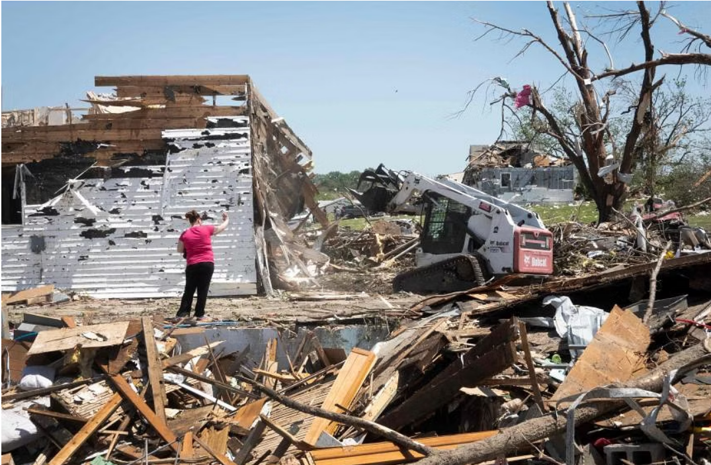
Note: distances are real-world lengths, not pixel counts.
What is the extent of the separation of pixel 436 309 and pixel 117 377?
413cm

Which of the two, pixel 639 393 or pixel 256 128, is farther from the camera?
pixel 256 128

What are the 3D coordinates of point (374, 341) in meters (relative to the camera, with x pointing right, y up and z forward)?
(0.26, -1.47, 9.51)

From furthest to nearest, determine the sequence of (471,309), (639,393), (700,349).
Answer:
(471,309) → (700,349) → (639,393)

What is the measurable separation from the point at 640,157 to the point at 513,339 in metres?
19.1

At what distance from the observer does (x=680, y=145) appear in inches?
1150

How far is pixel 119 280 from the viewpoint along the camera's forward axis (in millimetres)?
14094

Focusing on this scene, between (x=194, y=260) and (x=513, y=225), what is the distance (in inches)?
218

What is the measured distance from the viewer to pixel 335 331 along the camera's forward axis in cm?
954

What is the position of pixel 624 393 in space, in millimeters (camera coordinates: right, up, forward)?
(1673, -1001, 4387)

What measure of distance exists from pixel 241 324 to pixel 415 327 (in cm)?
305

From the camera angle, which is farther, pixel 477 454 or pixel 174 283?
pixel 174 283

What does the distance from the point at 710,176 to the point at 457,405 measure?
2078 cm

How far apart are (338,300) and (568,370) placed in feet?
21.2

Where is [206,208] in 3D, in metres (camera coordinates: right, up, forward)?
(-2.98, 0.49, 14.12)

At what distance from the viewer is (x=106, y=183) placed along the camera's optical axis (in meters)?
14.2

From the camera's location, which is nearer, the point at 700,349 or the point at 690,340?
the point at 700,349

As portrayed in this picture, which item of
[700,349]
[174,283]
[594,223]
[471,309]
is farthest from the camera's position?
[594,223]

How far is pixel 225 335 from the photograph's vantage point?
9.34 meters

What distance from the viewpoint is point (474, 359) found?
5641 millimetres

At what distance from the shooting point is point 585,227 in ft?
55.0

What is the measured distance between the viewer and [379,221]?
62.6 ft

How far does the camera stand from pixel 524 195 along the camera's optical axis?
32438 millimetres
